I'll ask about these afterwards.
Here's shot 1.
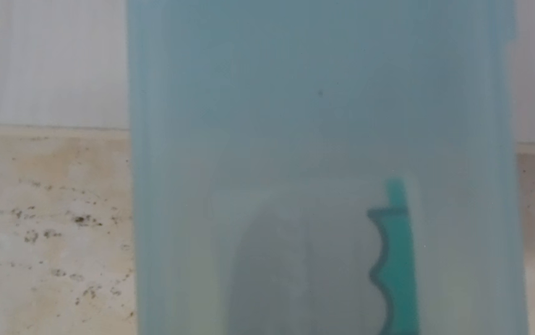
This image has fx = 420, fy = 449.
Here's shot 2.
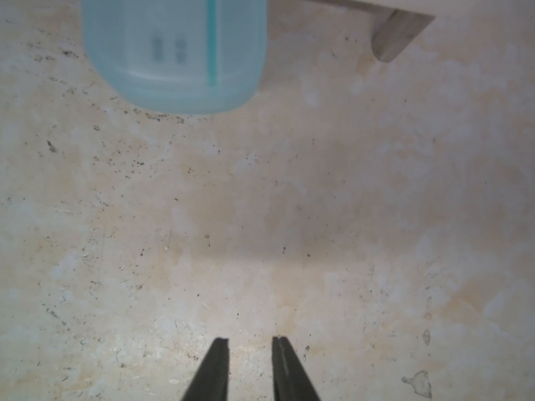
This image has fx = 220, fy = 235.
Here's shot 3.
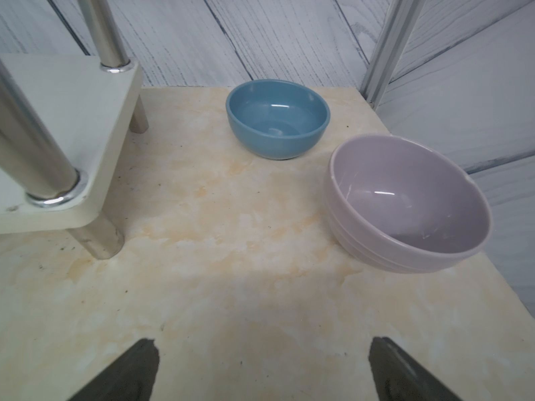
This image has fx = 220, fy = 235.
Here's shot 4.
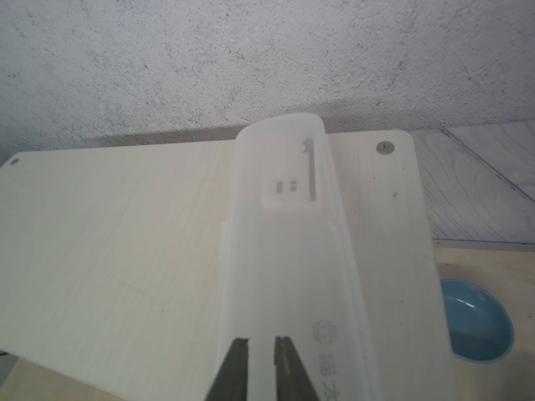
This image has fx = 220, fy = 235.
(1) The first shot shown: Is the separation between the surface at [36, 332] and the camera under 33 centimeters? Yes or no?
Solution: yes
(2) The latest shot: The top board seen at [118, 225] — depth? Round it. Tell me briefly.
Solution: Roughly 19 centimeters.
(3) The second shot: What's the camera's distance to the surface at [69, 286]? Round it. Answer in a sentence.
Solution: It's about 15 centimeters away.
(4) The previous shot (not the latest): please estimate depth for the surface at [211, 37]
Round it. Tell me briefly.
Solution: Close to 34 centimeters.
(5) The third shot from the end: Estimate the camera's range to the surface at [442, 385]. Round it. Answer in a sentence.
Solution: The depth is 19 centimeters.
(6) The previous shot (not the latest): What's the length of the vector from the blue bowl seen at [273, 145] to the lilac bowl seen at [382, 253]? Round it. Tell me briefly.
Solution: About 13 centimeters.
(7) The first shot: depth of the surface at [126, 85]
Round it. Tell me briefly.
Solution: Approximately 10 centimeters.
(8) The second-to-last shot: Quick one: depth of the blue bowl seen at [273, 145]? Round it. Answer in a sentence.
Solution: It's roughly 22 centimeters from the lens.
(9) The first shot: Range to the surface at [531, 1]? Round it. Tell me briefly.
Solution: Around 9 centimeters.
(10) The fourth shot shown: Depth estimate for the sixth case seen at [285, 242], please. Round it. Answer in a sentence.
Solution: Its depth is about 13 centimeters.
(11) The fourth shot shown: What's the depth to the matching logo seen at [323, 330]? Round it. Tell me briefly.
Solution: About 10 centimeters.
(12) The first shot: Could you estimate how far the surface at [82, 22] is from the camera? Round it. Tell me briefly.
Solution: 11 centimeters or so.
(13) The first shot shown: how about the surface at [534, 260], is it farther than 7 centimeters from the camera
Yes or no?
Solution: yes
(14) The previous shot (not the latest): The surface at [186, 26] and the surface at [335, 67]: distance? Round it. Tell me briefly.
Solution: roughly 24 centimeters
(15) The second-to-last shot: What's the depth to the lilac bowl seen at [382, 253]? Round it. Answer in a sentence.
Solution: It's about 14 centimeters away.
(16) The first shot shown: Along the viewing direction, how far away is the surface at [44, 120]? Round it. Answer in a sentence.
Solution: The depth is 11 centimeters.
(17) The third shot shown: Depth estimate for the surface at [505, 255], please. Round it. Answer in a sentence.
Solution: The surface at [505, 255] sits about 24 centimeters away.
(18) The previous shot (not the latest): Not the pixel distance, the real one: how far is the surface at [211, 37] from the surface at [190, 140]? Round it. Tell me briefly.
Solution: About 17 centimeters.
